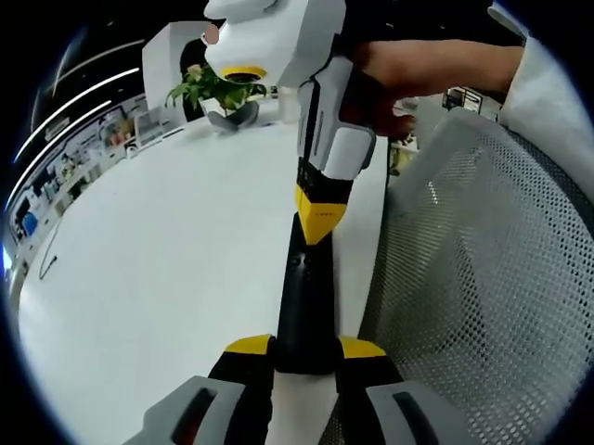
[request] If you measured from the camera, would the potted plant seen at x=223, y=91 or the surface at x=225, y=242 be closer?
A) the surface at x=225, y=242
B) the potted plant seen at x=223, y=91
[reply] A
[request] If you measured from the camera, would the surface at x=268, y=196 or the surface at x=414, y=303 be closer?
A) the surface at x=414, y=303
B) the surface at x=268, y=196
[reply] A
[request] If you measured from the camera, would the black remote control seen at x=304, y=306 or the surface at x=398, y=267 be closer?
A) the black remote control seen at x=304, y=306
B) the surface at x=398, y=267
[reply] A
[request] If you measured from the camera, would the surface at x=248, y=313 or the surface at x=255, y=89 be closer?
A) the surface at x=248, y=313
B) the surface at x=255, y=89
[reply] A
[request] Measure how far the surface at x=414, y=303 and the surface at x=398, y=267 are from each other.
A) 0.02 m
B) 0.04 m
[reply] B
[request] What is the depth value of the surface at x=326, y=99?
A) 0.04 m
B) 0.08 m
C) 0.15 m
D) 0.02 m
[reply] B
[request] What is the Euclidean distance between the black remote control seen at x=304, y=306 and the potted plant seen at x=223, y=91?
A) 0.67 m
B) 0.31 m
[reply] A
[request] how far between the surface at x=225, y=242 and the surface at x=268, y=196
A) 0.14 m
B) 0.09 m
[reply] B
